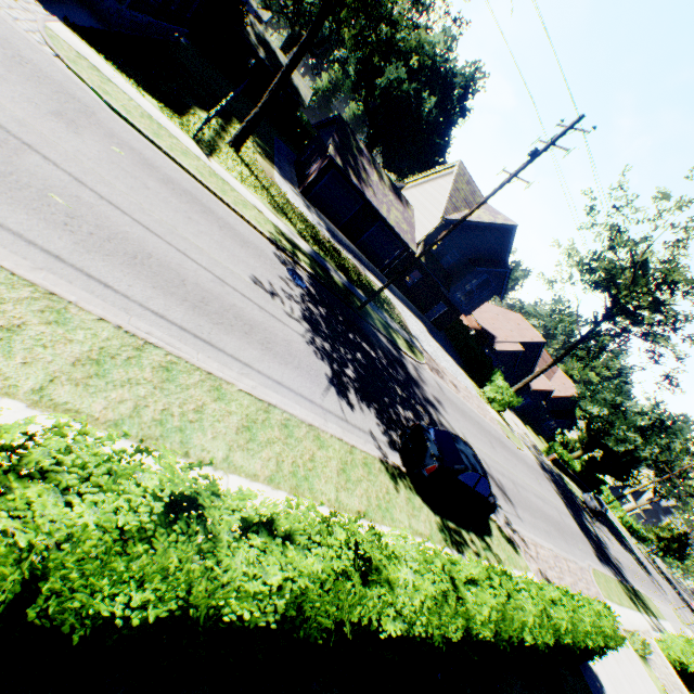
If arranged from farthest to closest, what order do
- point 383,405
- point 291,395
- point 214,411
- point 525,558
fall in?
point 525,558 → point 383,405 → point 291,395 → point 214,411

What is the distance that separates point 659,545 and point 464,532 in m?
74.0

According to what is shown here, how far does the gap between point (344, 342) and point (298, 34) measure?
8826 cm

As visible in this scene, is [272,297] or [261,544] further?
[272,297]

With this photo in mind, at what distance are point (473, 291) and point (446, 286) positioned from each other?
238 inches

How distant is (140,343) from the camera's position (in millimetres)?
5902

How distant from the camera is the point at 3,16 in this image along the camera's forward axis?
9.37 metres

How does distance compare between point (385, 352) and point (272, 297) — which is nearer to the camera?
point (272, 297)

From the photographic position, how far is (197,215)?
10.8 m

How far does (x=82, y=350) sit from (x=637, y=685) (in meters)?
23.1

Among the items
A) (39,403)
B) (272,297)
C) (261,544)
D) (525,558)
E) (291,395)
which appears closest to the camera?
(261,544)

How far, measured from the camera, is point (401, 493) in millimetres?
9398

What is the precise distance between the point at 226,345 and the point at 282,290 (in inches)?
188

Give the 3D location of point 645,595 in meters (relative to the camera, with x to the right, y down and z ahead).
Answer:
(26.20, 21.83, 30.44)

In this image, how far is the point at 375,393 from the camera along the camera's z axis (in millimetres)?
12750

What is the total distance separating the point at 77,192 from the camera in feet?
23.8

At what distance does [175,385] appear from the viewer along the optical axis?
590cm

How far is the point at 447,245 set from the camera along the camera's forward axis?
101 feet

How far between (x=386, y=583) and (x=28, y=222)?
7.90 meters

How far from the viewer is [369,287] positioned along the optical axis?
2341 cm

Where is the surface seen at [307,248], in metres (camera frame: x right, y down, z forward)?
(-2.01, -4.98, 17.59)

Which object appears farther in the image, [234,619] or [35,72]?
[35,72]

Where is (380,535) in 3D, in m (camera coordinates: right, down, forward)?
(0.44, 2.52, 4.64)
